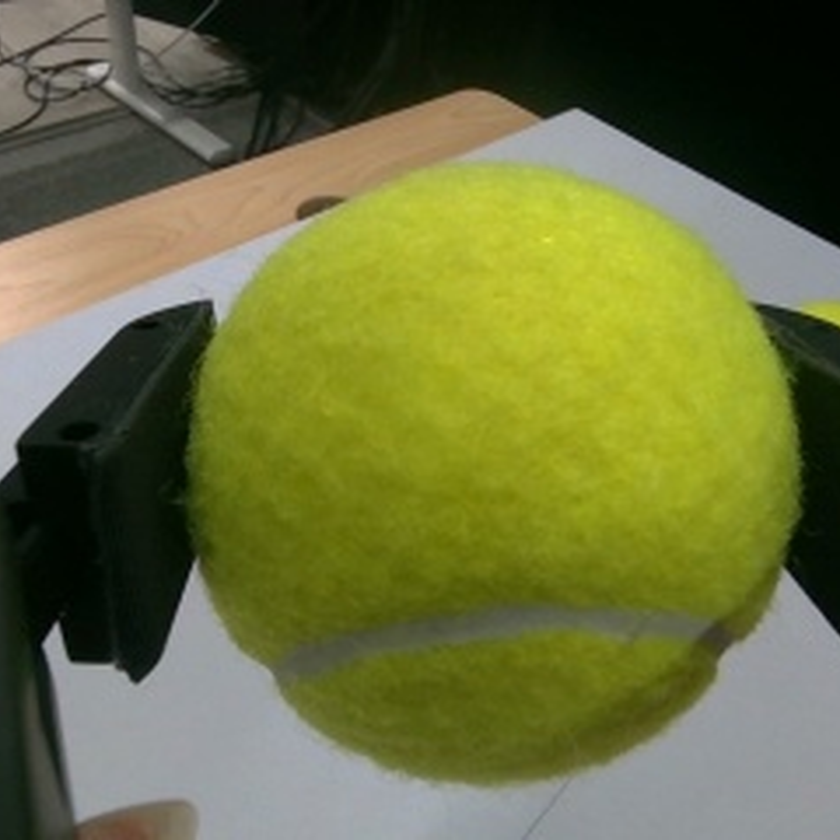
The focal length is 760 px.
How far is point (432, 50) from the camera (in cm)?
155.7
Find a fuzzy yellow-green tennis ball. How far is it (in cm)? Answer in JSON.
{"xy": [491, 460], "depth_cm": 5.2}
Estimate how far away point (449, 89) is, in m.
1.624
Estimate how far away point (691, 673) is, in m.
0.061
